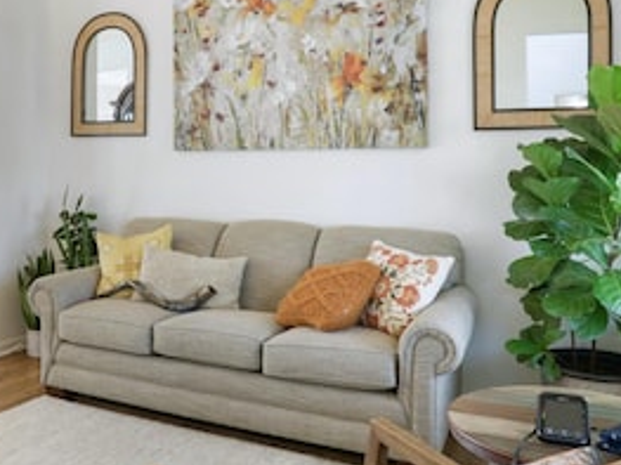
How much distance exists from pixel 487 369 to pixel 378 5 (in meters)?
1.90

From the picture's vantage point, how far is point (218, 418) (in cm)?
325

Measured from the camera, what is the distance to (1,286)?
4.26m

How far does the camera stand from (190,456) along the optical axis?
3.01m

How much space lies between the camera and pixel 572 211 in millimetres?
2737

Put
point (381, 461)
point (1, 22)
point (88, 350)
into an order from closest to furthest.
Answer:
point (381, 461)
point (88, 350)
point (1, 22)

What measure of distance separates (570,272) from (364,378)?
0.87 metres

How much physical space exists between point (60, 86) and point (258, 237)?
6.17 ft

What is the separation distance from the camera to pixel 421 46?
3.60 meters

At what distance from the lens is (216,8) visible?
399 centimetres

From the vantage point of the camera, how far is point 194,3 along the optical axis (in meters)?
4.04

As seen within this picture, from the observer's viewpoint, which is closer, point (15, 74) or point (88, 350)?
point (88, 350)

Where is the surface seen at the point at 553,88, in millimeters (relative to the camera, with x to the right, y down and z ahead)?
(1104, -691, 3428)

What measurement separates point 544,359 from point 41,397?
2434 millimetres

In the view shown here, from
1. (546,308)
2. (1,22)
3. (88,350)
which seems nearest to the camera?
(546,308)

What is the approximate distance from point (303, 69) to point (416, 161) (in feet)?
2.61

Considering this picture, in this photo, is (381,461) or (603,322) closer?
(381,461)

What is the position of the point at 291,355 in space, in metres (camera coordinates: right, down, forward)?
(-0.10, 0.51, 3.04)

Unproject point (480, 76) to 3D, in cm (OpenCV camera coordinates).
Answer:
(80, -78, 352)

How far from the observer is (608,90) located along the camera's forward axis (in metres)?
2.58

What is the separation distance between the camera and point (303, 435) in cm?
309

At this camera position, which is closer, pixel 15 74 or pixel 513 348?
pixel 513 348

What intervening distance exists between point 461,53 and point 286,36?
941 millimetres
